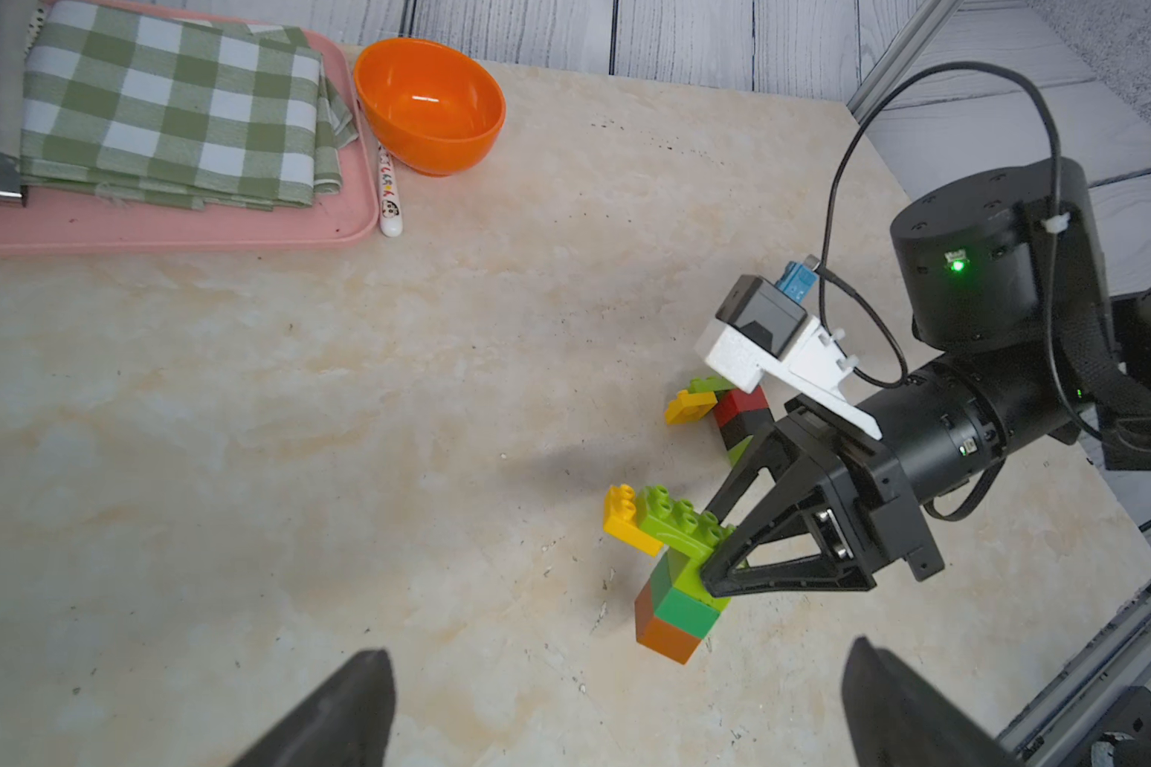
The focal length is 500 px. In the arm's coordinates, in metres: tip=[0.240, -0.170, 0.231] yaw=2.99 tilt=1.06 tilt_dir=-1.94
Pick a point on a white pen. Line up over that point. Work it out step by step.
White pen: pixel (390, 211)
Where the gripper would land: (460, 693)
Gap right in the image ≈ -0.098 m
Gap up in the image ≈ 0.290 m
Image right, in the arm's axes = (cos(yaw), sin(yaw)) = (cos(2.99), sin(2.99)) = (-0.989, 0.151)
Image up, in the arm's axes = (-sin(yaw), cos(yaw)) = (-0.151, -0.989)
Move = gap right × image right + gap up × image up = -0.098 × (-0.989, 0.151) + 0.290 × (-0.151, -0.989) = (0.053, -0.302) m
New position = tip + move = (0.240, -0.170) + (0.053, -0.302) = (0.293, -0.472) m
Length of the move = √(0.053² + (-0.302)²) = 0.307 m
Lined up before the move (within 0.02 m)? 0.307 ≥ 0.02, so no
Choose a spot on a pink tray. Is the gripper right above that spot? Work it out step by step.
Pink tray: pixel (63, 223)
Where the gripper would land: (460, 693)
Gap right in the image ≈ -0.261 m
Gap up in the image ≈ 0.219 m
Image right, in the arm's axes = (cos(yaw), sin(yaw)) = (cos(2.99), sin(2.99)) = (-0.989, 0.151)
Image up, in the arm's axes = (-sin(yaw), cos(yaw)) = (-0.151, -0.989)
Move = gap right × image right + gap up × image up = -0.261 × (-0.989, 0.151) + 0.219 × (-0.151, -0.989) = (0.225, -0.256) m
New position = tip + move = (0.240, -0.170) + (0.225, -0.256) = (0.465, -0.426) m
Length of the move = √(0.225² + (-0.256)²) = 0.341 m
Lined up (within 0.02 m)? 0.341 ≥ 0.02, so no
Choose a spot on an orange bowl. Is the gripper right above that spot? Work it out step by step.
Orange bowl: pixel (435, 105)
Where the gripper would land: (460, 693)
Gap right in the image ≈ -0.086 m
Gap up in the image ≈ 0.398 m
Image right, in the arm's axes = (cos(yaw), sin(yaw)) = (cos(2.99), sin(2.99)) = (-0.989, 0.151)
Image up, in the arm's axes = (-sin(yaw), cos(yaw)) = (-0.151, -0.989)
Move = gap right × image right + gap up × image up = -0.086 × (-0.989, 0.151) + 0.398 × (-0.151, -0.989) = (0.025, -0.407) m
New position = tip + move = (0.240, -0.170) + (0.025, -0.407) = (0.265, -0.577) m
Length of the move = √(0.025² + (-0.407)²) = 0.408 m
Lined up (within 0.02 m)? 0.408 ≥ 0.02, so no
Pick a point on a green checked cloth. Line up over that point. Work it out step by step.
Green checked cloth: pixel (172, 111)
Where the gripper would land: (460, 693)
Gap right in the image ≈ -0.238 m
Gap up in the image ≈ 0.310 m
Image right, in the arm's axes = (cos(yaw), sin(yaw)) = (cos(2.99), sin(2.99)) = (-0.989, 0.151)
Image up, in the arm's axes = (-sin(yaw), cos(yaw)) = (-0.151, -0.989)
Move = gap right × image right + gap up × image up = -0.238 × (-0.989, 0.151) + 0.310 × (-0.151, -0.989) = (0.189, -0.343) m
New position = tip + move = (0.240, -0.170) + (0.189, -0.343) = (0.429, -0.513) m
Length of the move = √(0.189² + (-0.343)²) = 0.392 m
Lined up before the move (within 0.02 m)? 0.392 ≥ 0.02, so no
